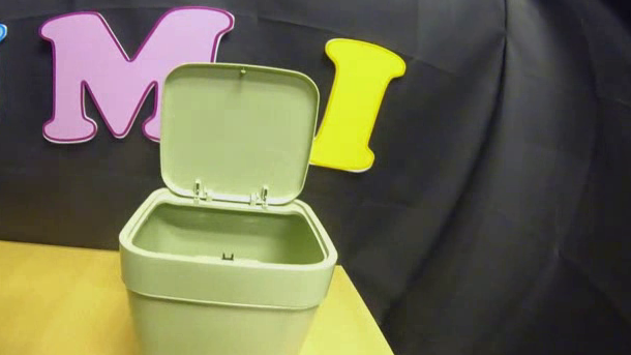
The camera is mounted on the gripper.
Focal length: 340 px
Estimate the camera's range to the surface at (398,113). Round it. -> Estimated at 65 centimetres.
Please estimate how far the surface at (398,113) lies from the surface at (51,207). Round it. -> 78 centimetres or so.
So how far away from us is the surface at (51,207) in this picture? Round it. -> 56 centimetres from the camera.
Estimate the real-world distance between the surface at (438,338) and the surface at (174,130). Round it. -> About 82 centimetres, straight-line.
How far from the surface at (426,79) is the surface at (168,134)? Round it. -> Just about 52 centimetres.
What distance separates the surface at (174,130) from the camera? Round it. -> Roughly 39 centimetres from the viewpoint.
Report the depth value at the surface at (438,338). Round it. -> That's 75 centimetres.
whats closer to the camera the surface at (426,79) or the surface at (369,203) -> The surface at (426,79), by the look of it.
